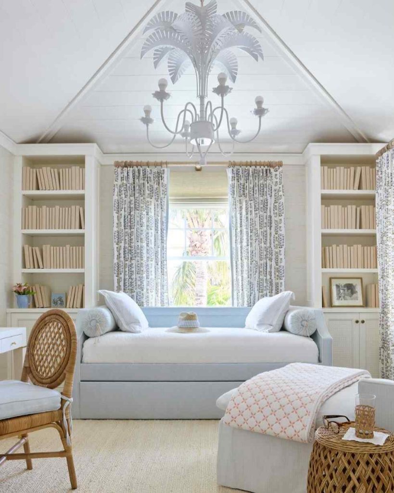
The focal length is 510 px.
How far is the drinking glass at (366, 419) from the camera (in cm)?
198.1
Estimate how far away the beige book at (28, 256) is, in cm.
498.8
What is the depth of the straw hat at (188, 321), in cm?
435.2
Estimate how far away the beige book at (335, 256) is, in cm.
502.0
